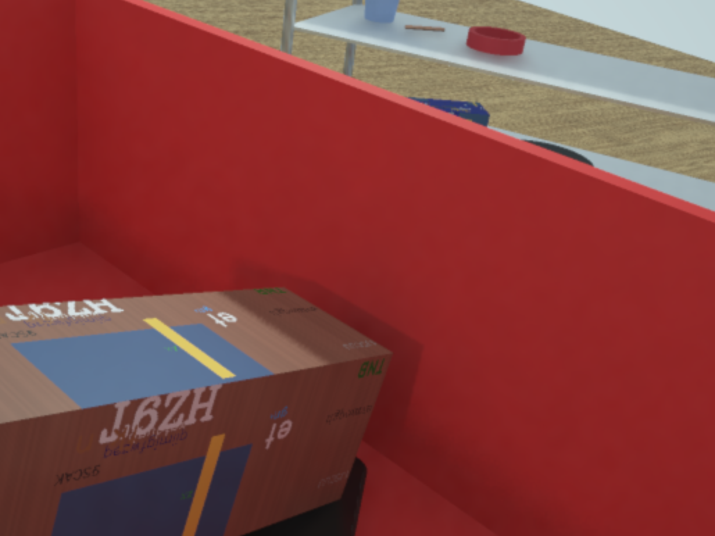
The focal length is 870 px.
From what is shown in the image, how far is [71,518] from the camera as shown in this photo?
252 mm

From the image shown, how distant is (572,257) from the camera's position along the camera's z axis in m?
0.324

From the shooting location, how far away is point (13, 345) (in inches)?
10.18

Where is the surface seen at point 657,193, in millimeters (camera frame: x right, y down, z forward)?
(100, -25, 304)

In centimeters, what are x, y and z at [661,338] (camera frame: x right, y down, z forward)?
(10.4, 2.4, 30.9)

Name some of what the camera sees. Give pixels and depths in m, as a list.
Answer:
- box (40, 453): 0.232 m

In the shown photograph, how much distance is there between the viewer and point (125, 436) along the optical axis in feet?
0.839

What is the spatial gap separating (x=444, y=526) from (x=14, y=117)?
1.088 ft

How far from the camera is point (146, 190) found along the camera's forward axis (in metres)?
0.499

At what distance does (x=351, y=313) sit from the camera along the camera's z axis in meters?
0.410

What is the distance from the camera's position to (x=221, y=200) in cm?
45.4

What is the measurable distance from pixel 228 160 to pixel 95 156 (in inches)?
5.08

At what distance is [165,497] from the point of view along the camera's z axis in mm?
283
